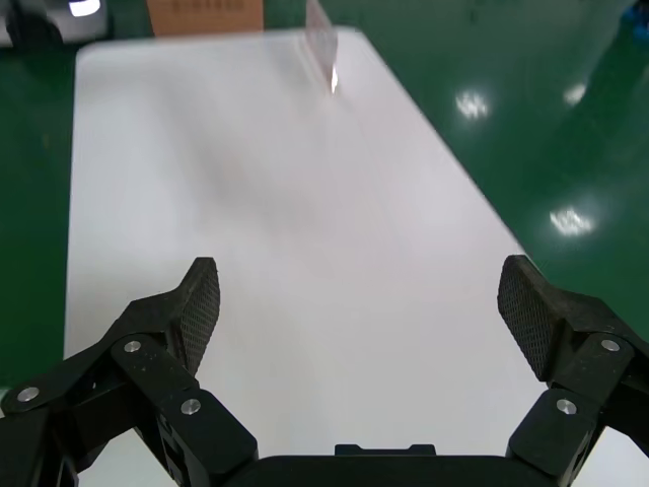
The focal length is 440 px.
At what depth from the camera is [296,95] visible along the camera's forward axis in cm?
77.7

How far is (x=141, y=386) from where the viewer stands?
0.285 ft

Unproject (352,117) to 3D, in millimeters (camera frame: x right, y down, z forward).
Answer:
(47, -211, 741)

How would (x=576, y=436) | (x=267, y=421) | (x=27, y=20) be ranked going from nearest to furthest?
(x=576, y=436) → (x=267, y=421) → (x=27, y=20)

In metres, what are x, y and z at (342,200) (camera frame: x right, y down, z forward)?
(0.025, -0.061, 0.624)

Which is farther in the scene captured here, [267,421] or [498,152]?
[498,152]

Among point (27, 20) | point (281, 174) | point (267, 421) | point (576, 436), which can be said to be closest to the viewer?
point (576, 436)

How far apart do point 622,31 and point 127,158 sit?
9.181 feet

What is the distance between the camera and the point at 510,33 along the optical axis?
92.43 inches

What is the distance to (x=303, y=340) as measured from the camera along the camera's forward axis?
0.495m

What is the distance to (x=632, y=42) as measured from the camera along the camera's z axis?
2.330m

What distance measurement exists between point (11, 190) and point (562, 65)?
2423 mm

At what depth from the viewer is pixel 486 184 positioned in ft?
5.463

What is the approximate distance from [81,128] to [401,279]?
0.563 meters

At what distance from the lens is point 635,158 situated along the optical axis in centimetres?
177.2

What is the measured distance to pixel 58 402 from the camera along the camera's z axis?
86 millimetres

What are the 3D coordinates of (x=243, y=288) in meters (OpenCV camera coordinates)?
(-0.097, 0.055, 0.536)

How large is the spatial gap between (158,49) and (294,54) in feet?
0.872

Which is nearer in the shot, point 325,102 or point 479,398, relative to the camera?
point 479,398

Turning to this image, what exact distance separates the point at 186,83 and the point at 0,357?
857 millimetres

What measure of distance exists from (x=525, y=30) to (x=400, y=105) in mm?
2085

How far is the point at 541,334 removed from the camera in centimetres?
12.0
